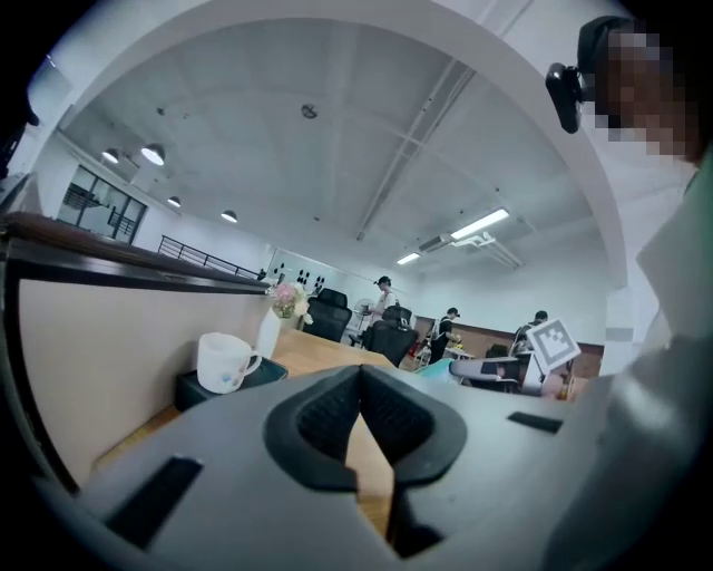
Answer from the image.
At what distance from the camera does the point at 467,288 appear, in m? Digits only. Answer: 3.803
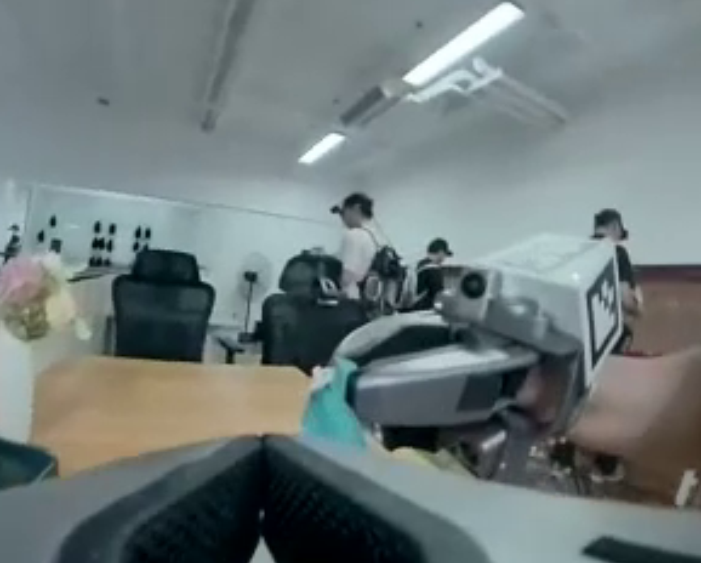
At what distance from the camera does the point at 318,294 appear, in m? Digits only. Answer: 1.546
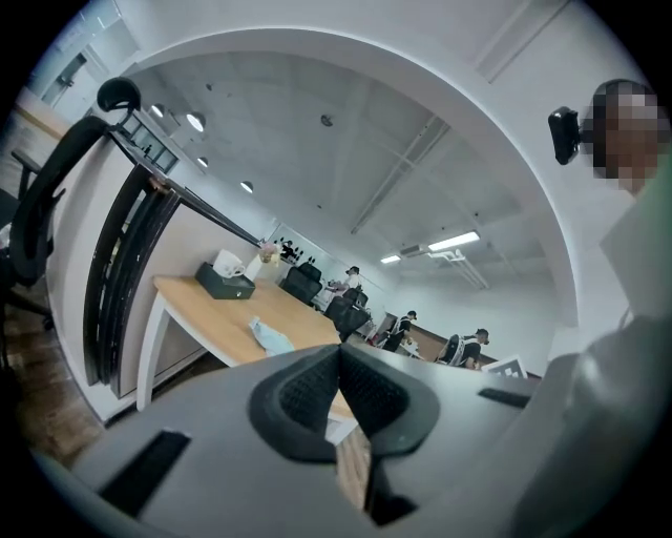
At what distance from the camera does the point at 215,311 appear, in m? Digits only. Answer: 0.436
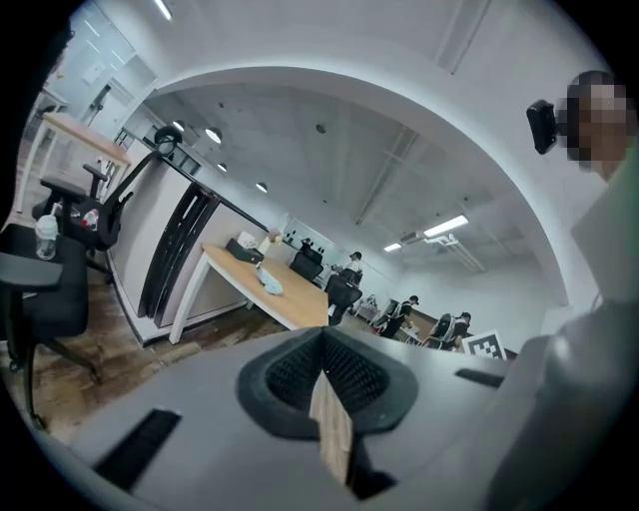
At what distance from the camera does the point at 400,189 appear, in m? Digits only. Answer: 3.050
